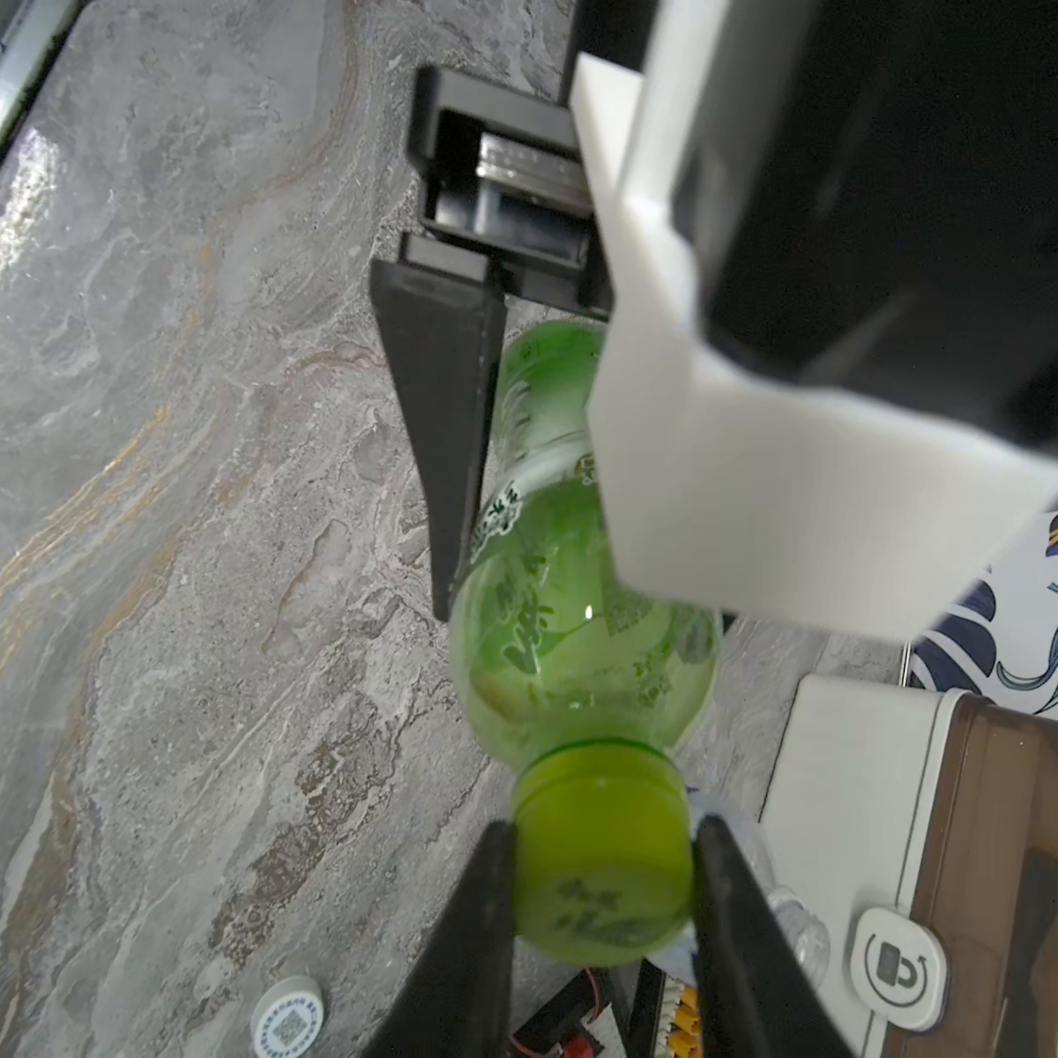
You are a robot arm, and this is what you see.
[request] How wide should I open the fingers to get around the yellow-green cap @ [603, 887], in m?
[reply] 0.025 metres
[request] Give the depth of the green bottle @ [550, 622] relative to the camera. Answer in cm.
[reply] 10.0 centimetres
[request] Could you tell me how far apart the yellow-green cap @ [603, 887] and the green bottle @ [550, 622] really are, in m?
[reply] 0.037 metres
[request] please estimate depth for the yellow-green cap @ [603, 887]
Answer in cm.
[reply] 8.5 centimetres
